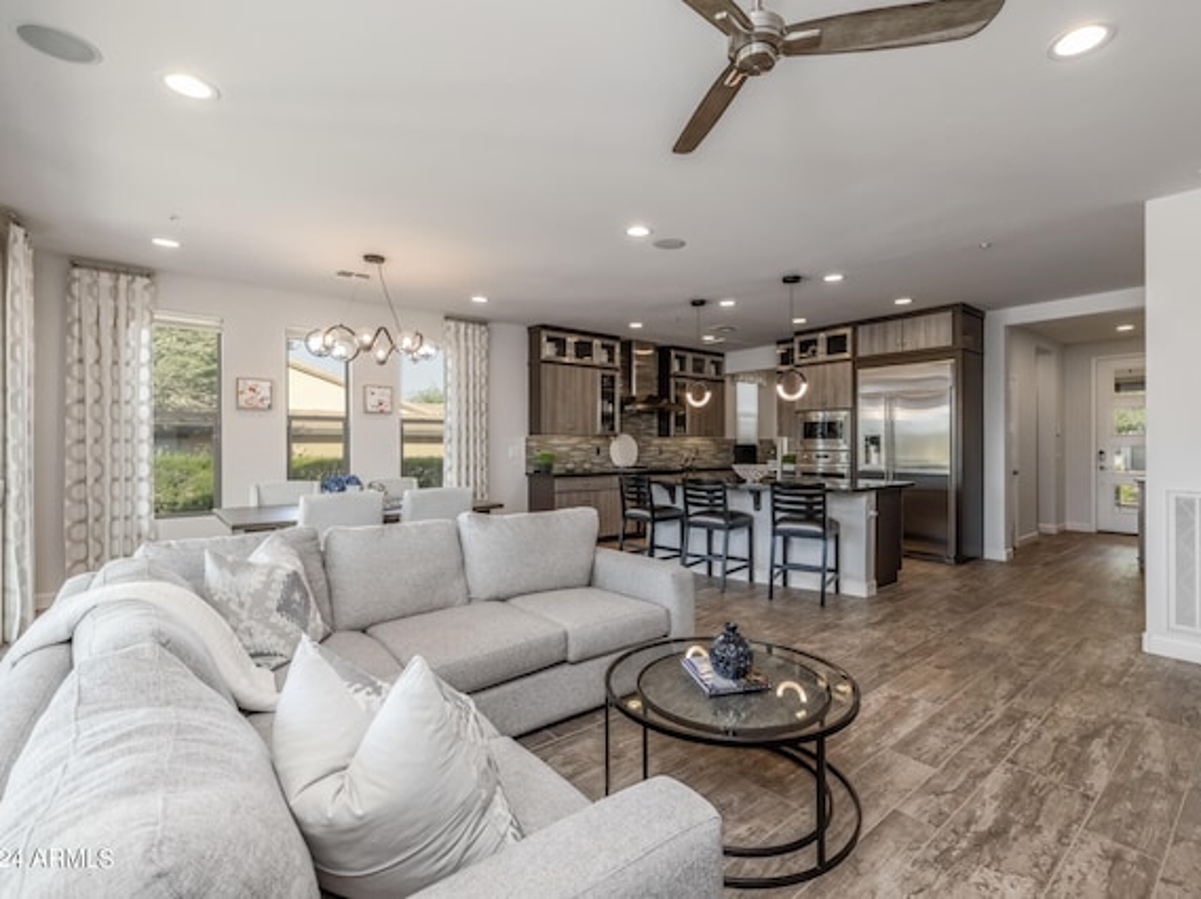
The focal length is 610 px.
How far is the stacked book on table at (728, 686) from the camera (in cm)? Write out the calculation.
Edge pixels: (680, 661), (766, 689)
Physical size ≈ 30.2 cm
Size in pixels = sqrt((766 - 680)^2 + (689 - 661)^2) = 90 px
Depth = focal length * physical size / size in pixels = 610 * 30.2 / 90 = 204.7 cm
